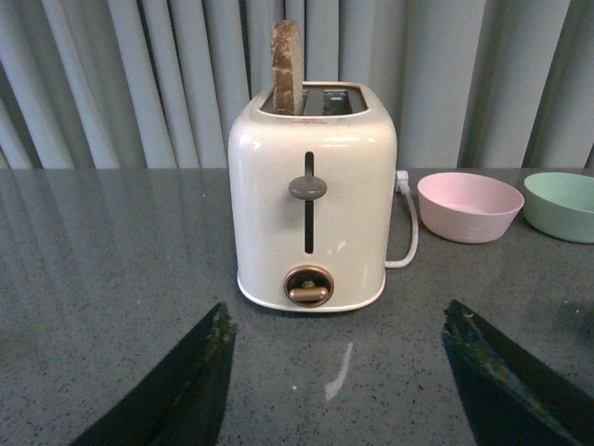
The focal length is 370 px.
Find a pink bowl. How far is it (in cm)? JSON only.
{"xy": [481, 202], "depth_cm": 47.6}
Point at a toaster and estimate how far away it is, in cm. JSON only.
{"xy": [312, 174], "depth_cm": 24.6}
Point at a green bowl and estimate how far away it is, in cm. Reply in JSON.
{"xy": [563, 195], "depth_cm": 48.2}
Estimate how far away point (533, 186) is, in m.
0.472
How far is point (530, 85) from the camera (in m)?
0.560
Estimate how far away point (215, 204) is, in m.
0.510
